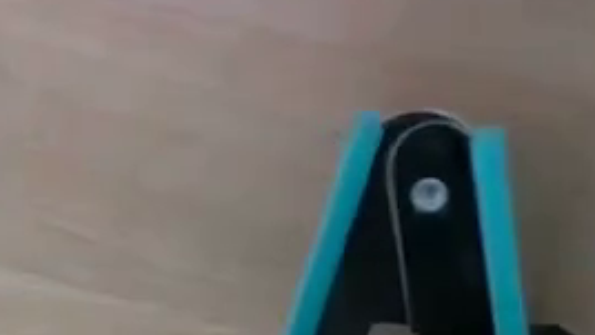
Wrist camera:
- How far is the teal-and-black claw-type staple remover seen at (411,327) from where the picture was taken, in centimeters?
- 9.5 cm
- depth of the point at (565,236)
Give it in centimeters.
- 9.7 cm
- Any idea how far the point at (178,296) is from the teal-and-black claw-type staple remover seen at (411,327), in centimeters?
- 4.1 cm
